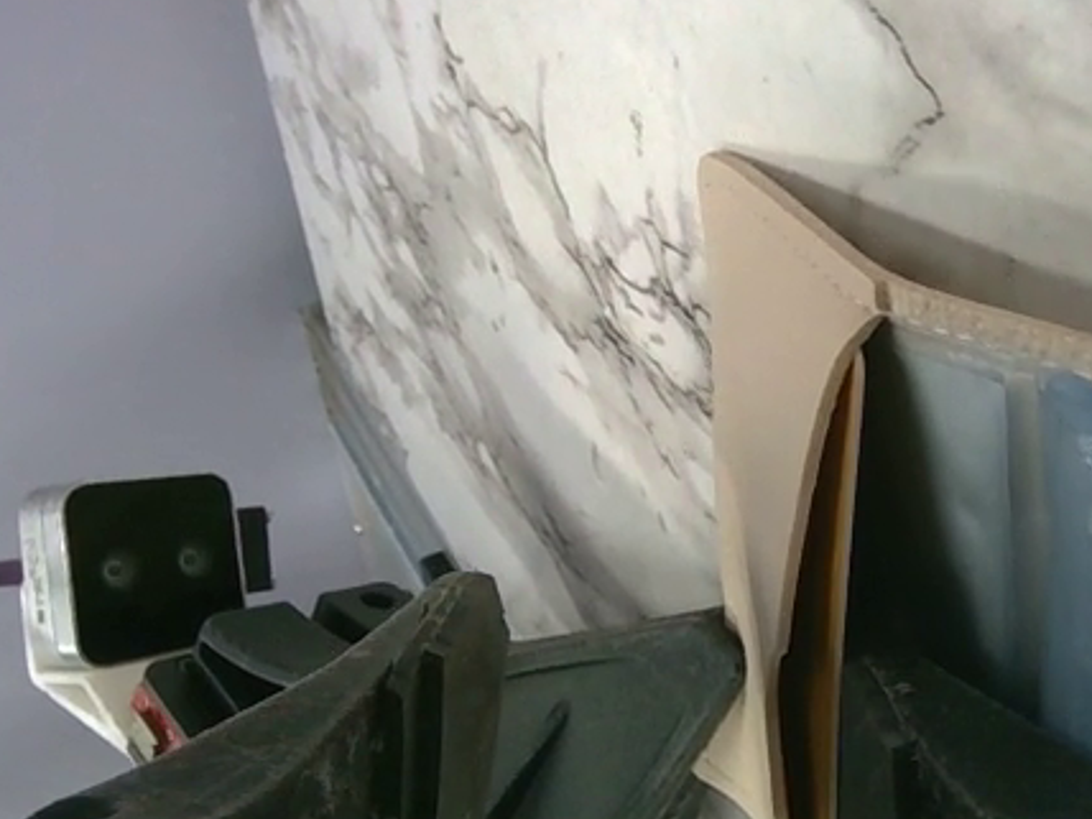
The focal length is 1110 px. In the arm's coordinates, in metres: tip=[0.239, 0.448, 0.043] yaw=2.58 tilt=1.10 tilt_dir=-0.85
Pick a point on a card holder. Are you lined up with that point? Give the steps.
Card holder: pixel (779, 450)
Spot straight below the gripper: (767, 552)
Gap right in the image ≈ 0.000 m
Gap up in the image ≈ 0.018 m
Image right, in the arm's axes = (cos(yaw), sin(yaw)) = (cos(2.58), sin(2.58)) = (-0.846, 0.533)
Image up, in the arm's axes = (-sin(yaw), cos(yaw)) = (-0.533, -0.846)
Move = gap right × image right + gap up × image up = 0.000 × (-0.846, 0.533) + 0.018 × (-0.533, -0.846) = (-0.010, -0.015) m
Goal = tip + move = (0.239, 0.448) + (-0.010, -0.015) = (0.229, 0.433) m
Length of the move = √((-0.010)² + (-0.015)²) = 0.018 m
Lined up (within 0.02 m)? 0.018 < 0.02, so yes
